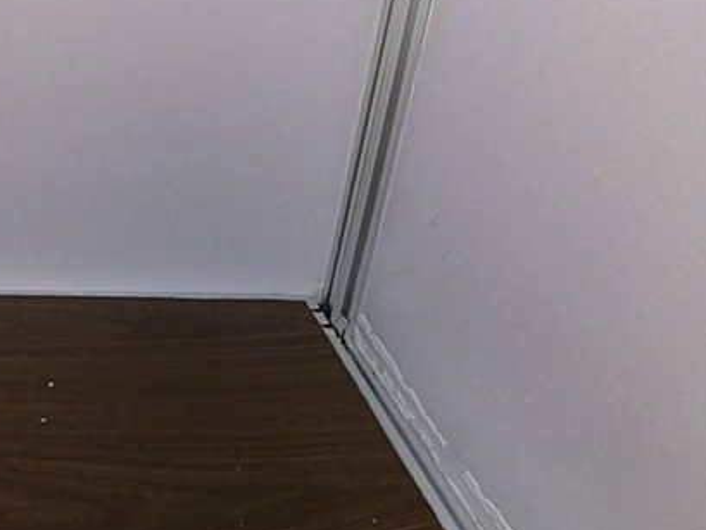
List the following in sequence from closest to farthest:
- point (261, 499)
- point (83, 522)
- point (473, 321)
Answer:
point (83, 522), point (261, 499), point (473, 321)

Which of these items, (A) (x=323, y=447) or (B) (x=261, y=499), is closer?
(B) (x=261, y=499)

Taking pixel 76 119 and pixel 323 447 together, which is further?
pixel 76 119

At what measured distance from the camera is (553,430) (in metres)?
0.318

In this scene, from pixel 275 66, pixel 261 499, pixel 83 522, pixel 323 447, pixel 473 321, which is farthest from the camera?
pixel 275 66

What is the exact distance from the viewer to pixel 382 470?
13.84 inches

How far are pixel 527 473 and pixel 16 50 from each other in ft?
1.593

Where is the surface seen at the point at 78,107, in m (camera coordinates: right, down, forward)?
(-0.222, -0.133, 0.435)

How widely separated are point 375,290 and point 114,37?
321mm

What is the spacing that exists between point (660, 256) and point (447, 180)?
208 millimetres

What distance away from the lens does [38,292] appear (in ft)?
1.574

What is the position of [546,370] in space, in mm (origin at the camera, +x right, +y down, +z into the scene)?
(114, 60, 329)

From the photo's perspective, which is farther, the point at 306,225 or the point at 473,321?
the point at 306,225

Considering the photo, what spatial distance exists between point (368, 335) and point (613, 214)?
0.281 m

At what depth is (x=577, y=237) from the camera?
12.44 inches

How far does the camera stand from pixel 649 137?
26.8cm

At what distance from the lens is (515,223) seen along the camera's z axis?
1.207 feet

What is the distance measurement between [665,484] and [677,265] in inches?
4.09

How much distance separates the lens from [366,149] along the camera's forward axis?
53.0 centimetres

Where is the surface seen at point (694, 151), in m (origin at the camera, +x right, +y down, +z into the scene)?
(0.161, -0.056, 0.243)

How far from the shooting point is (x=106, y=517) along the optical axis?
26.3cm

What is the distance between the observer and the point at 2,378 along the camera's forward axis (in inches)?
13.40

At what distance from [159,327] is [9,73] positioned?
0.246m
